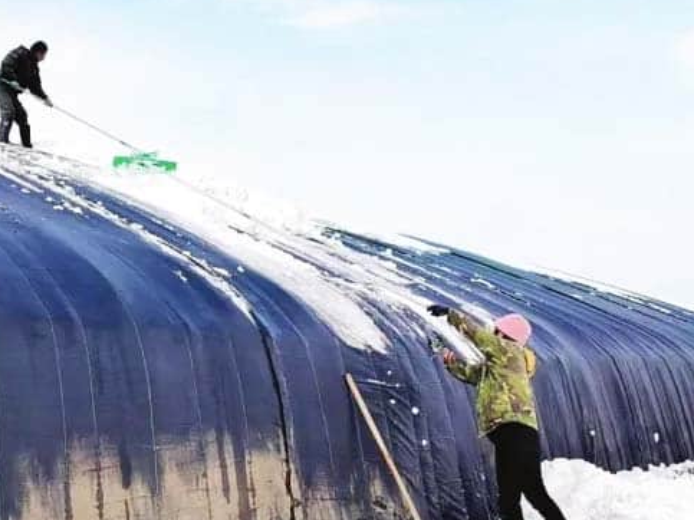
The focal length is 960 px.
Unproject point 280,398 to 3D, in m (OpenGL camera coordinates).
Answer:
(-0.39, -0.82, -5.70)

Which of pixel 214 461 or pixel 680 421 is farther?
pixel 680 421

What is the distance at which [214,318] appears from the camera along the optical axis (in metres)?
5.71

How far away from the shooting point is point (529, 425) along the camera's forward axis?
599 cm

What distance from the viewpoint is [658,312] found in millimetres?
14936

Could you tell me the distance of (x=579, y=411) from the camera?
8.96 m

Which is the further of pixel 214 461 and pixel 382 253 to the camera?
pixel 382 253

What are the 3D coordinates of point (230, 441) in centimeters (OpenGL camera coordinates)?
(-64, -99, -526)

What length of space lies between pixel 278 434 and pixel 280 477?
251 mm

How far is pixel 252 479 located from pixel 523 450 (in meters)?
1.72

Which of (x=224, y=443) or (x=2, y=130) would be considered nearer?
(x=224, y=443)

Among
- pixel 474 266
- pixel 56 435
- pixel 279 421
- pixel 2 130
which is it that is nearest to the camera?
pixel 56 435

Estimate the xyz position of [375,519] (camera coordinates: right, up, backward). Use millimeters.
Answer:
(177, -1595, -5923)

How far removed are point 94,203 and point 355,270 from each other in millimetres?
2495

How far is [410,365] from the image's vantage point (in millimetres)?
6831

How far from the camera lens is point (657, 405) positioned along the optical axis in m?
10.7

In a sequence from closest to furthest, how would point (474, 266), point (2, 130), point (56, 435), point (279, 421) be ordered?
1. point (56, 435)
2. point (279, 421)
3. point (2, 130)
4. point (474, 266)

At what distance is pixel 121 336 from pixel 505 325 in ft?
8.46

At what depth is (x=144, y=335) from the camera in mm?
5149

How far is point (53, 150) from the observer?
12079 millimetres

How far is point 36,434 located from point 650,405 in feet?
25.4

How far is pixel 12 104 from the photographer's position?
10.9 metres

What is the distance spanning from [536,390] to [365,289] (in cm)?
176
